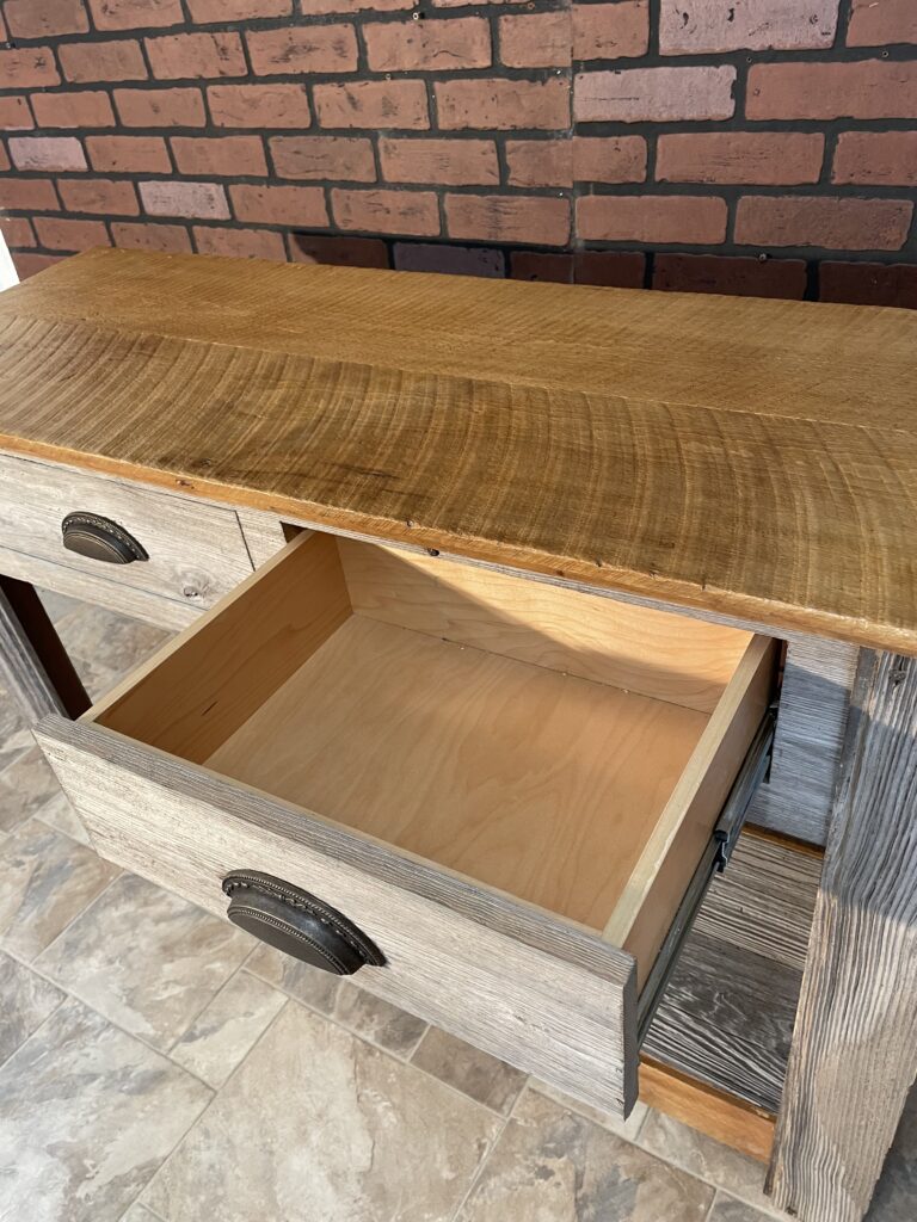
Question: From this vantage point, how far off is the red brick at pixel (740,156)? Use millimeters.
Answer: 1305

Question: Which is largest, the drawer front at pixel (389,905) or the red brick at pixel (740,156)?
Answer: drawer front

Question: For the log: distance between the drawer front at pixel (389,905) and the open drawer at pixel (436,788)? Use millimeters.
Answer: 239

Question: What's the end-to-end length of the open drawer at pixel (436,788)? Use millimeters.
Answer: 548

